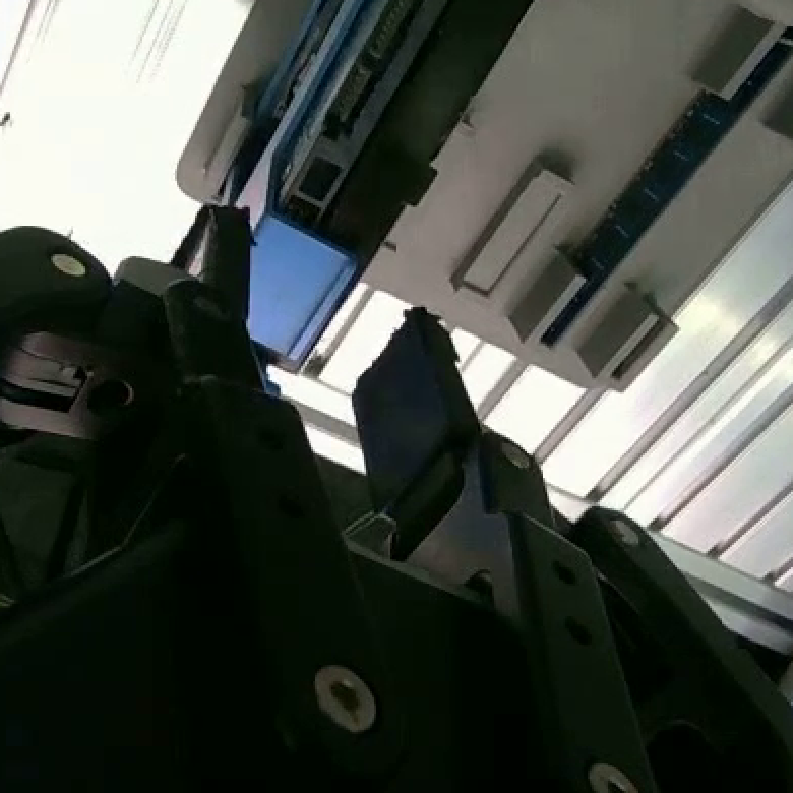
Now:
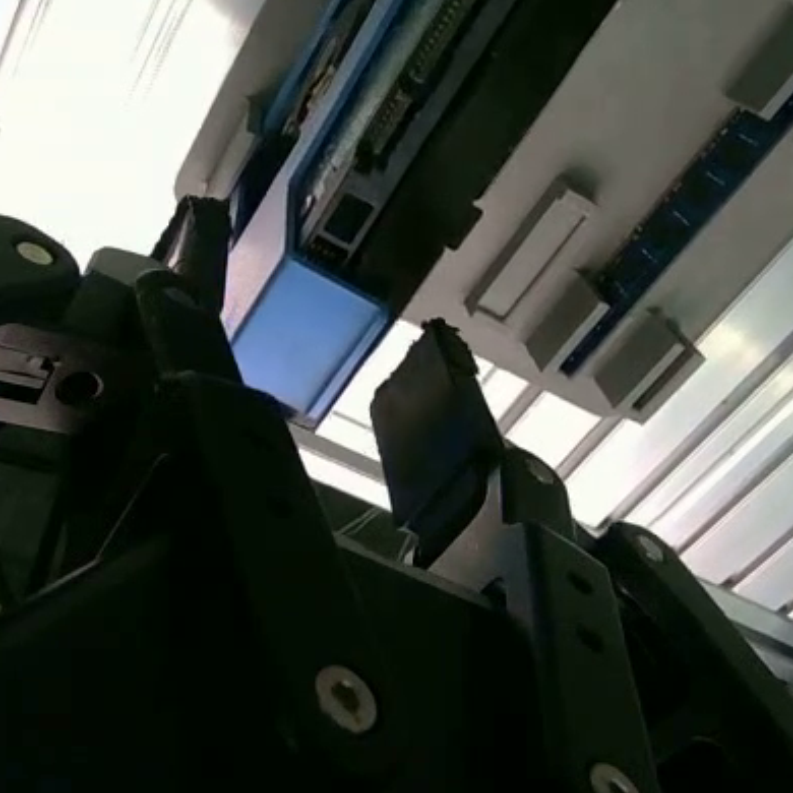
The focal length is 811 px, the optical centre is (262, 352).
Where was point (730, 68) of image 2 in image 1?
[695, 52]
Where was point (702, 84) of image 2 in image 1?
[669, 68]
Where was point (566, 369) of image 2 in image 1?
[547, 339]
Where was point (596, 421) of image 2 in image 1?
[582, 393]
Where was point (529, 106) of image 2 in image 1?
[473, 76]
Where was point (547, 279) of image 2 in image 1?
[529, 255]
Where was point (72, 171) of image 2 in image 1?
[80, 160]
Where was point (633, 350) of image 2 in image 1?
[612, 323]
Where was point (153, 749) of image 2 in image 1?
on the gripper
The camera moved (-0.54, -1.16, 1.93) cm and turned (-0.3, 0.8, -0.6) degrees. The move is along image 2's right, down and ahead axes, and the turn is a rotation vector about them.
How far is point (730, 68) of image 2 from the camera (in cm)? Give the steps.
Match in image 1: (695, 52)
Lens distortion: small
Without the rotation = (695, 52) rotated by (0.3, -0.8, 0.6) degrees = (684, 54)
Parallax in x = 684 − 730 = -46 px
Pixels from centre = 684 − 262 = 422 px
Depth = (focal length × move right − pixels from centre × move ahead) / parallax = (811 × (-0.54) − 422 × 1.93) / (-46) = (-437.94 − 814.46) / (-46) = -1252.4 / (-46) = 27.2 cm
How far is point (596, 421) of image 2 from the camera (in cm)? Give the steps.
Match in image 1: (582, 393)
Lens distortion: small
Without the rotation = (582, 393) rotated by (0.3, -0.8, 0.6) degrees = (568, 392)
Parallax in y = 392 − 421 = -29 px
Pixels from centre = 392 − 352 = 40 px
Depth = (focal length × move down − pixels from centre × move ahead) / parallax = (811 × (-1.16) − 40 × 1.93) / (-29) = (-940.76 − 77.2) / (-29) = -1017.96 / (-29) = 35.1 cm
